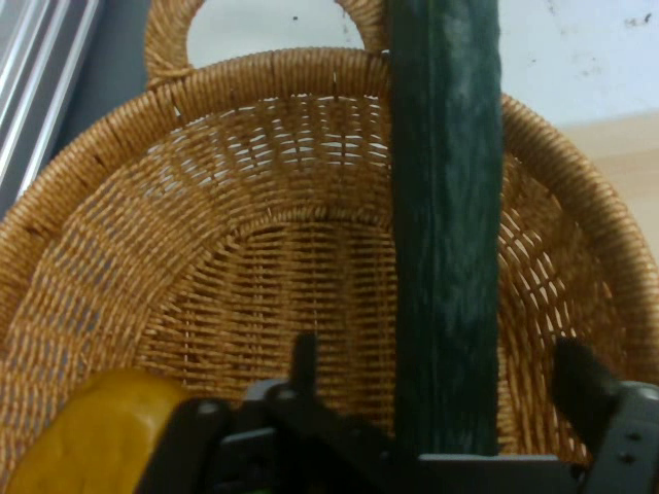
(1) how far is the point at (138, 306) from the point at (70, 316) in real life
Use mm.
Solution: 32
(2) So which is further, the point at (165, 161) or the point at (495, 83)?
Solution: point at (165, 161)
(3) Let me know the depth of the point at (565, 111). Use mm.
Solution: 335
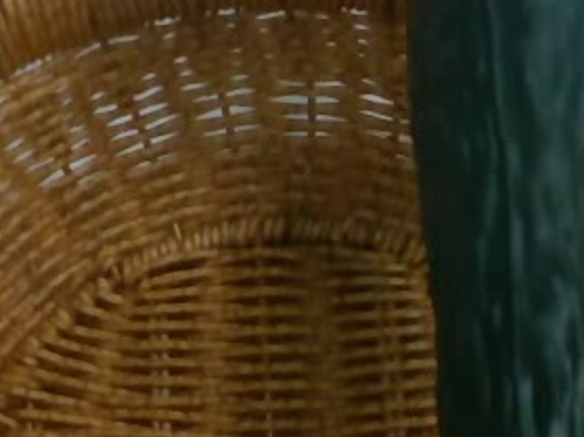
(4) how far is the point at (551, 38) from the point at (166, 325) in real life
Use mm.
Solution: 196
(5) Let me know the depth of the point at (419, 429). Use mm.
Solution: 310
